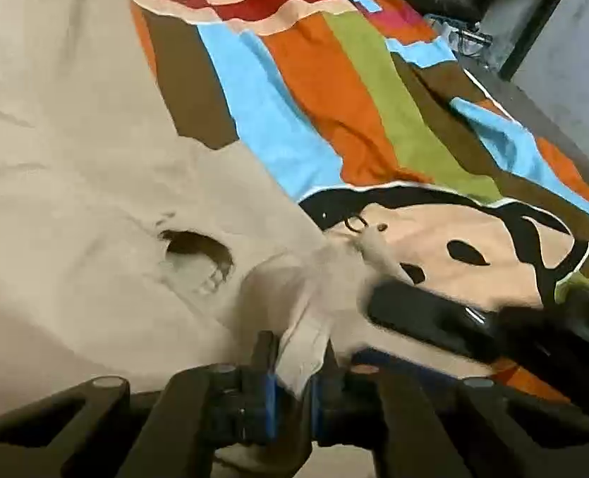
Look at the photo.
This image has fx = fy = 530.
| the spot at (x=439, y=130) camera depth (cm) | 55.9 |
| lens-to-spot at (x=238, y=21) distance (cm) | 61.5 |
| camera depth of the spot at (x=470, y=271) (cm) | 37.2 |
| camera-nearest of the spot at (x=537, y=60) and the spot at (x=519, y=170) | spot at (x=519, y=170) |
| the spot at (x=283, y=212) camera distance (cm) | 36.7 |
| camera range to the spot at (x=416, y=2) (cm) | 192.0 |
